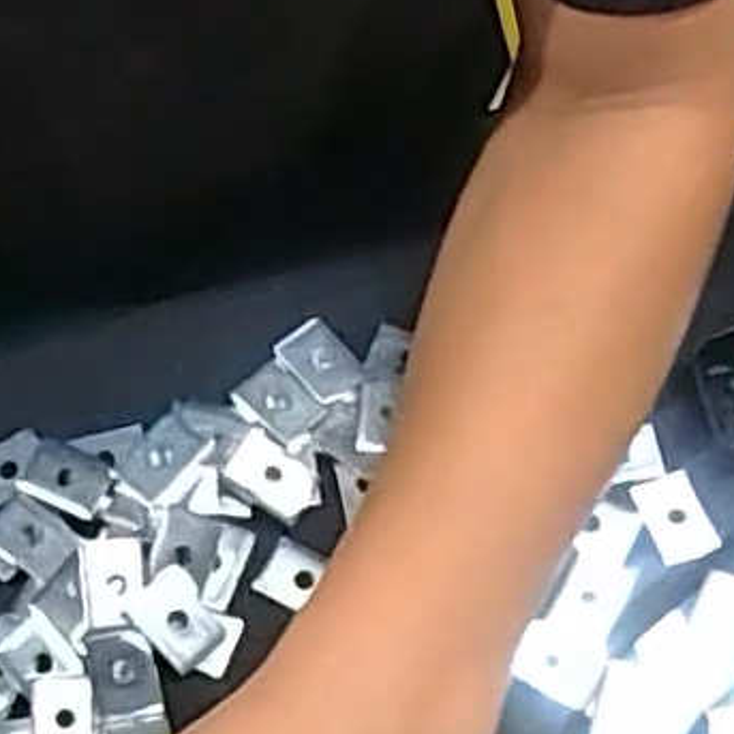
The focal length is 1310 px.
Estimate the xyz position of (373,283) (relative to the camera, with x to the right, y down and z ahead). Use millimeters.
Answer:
(2, -29, 458)

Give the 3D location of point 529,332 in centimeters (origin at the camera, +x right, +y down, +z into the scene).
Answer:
(4.3, -0.9, 35.8)

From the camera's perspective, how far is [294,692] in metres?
0.328

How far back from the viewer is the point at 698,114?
1.214 feet

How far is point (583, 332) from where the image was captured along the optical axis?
361 millimetres

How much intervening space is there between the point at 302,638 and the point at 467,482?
5.9cm

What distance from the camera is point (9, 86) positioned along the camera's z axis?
315mm

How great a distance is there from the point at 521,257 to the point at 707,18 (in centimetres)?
7.9

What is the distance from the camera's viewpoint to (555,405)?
1.162 feet

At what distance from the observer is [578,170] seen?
36.8 cm

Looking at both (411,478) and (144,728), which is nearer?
(411,478)

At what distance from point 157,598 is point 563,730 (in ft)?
0.432

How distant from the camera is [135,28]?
314 mm

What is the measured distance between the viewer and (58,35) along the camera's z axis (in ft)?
1.000

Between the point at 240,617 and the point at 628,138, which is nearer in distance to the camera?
the point at 628,138

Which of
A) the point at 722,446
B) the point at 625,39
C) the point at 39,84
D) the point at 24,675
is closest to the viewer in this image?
the point at 39,84

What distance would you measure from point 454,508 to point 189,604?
4.15 inches

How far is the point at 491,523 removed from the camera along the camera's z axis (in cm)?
34.0

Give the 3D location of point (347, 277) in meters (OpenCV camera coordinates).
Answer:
(-0.007, -0.031, 0.457)

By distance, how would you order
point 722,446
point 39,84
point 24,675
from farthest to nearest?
point 722,446, point 24,675, point 39,84

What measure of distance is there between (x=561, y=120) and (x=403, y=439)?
101 mm

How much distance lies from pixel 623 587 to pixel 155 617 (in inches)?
5.85

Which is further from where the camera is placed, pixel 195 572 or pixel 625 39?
pixel 195 572
